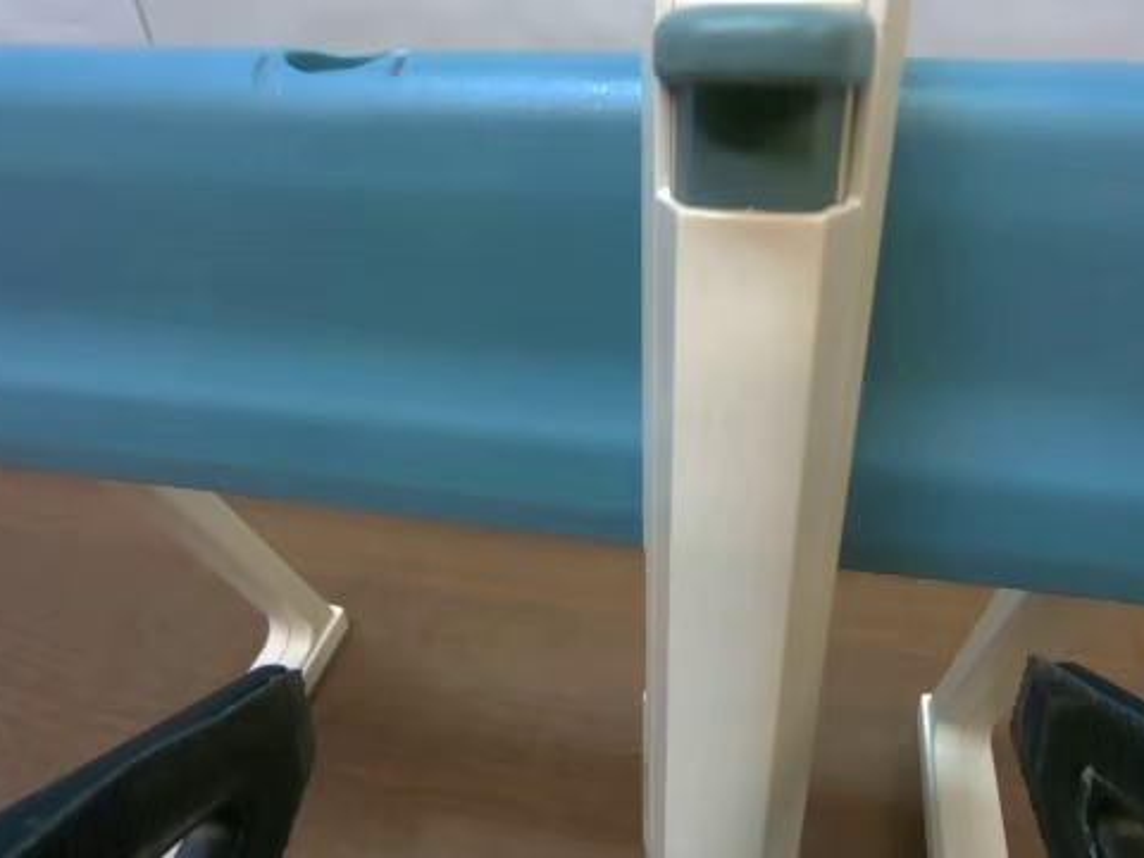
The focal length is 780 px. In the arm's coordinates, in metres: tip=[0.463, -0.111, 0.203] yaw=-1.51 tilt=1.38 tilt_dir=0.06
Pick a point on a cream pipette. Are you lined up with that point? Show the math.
Cream pipette: at (756, 477)
Where the gripper would land if it went straight down: (670, 743)
Gap right in the image ≈ 0.012 m
Gap up in the image ≈ 0.012 m
Image right, in the arm's axes = (cos(yaw), sin(yaw)) = (cos(-1.51), sin(-1.51)) = (0.061, -0.998)
Image up, in the arm's axes = (-sin(yaw), cos(yaw)) = (0.998, 0.061)
Move = gap right × image right + gap up × image up = 0.012 × (0.061, -0.998) + 0.012 × (0.998, 0.061) = (0.013, -0.011) m
Goal = tip + move = (0.463, -0.111) + (0.013, -0.011) = (0.476, -0.122) m
Distance to move = √(0.013² + (-0.011)²) = 0.017 m
Lined up (within 0.02 m)? 0.017 < 0.02, so yes
